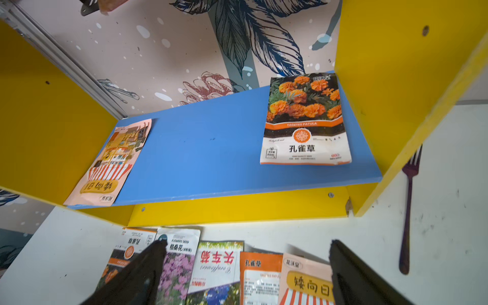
Prompt: How far should the fingers shift up or down, in the wrist frame, to be in line with the marigold seed bag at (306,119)? (Unit: cm) Tell me briefly.
Response: Offset is 1.3 cm up.

Prompt: Is the fork less than 80 cm from the gripper's fingertips?
Response: Yes

Prompt: Looking down the gripper's axis, how far ahead of the tips is the pink striped packet? (Unit: cm) Tell me briefly.
Response: 21.3 cm forward.

Prompt: Is it a move to the right to line the TCP up with the marigold seed bag?
Response: Yes

Prompt: Camera-to-marigold seed bag range? (Unit: cm) Tell me briefly.
Response: Somewhere near 25.6 cm.

